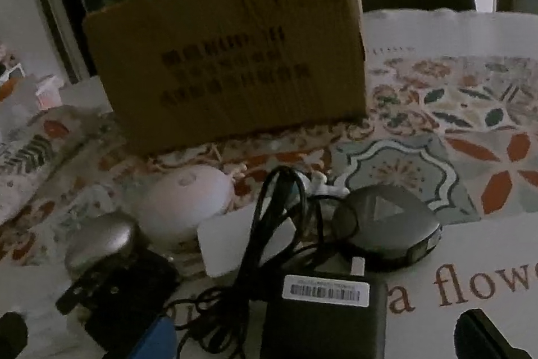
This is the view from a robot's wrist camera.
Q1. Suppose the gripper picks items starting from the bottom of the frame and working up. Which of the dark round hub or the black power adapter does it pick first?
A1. the black power adapter

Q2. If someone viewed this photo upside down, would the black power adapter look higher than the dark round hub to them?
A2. yes

